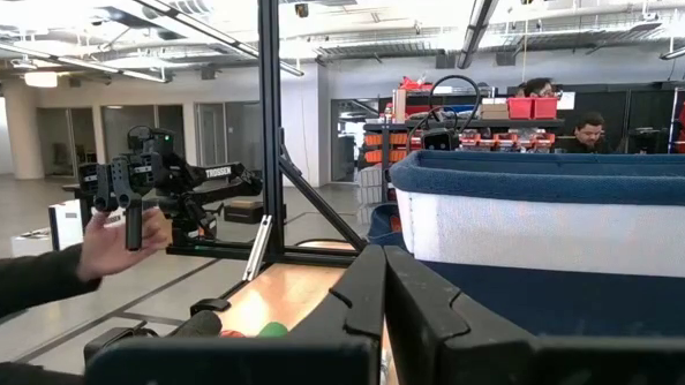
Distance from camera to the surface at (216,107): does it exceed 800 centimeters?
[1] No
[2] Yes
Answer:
1
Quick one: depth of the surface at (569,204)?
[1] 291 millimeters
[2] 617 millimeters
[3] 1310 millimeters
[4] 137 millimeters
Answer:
4
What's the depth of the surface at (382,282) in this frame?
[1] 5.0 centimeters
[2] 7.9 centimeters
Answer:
2
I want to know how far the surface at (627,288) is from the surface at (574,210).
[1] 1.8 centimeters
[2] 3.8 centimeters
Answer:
2
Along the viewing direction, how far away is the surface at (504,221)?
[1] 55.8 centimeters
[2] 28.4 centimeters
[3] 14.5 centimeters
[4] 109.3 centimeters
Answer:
3
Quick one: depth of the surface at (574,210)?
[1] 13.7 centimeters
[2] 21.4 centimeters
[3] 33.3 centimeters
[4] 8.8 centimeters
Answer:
1
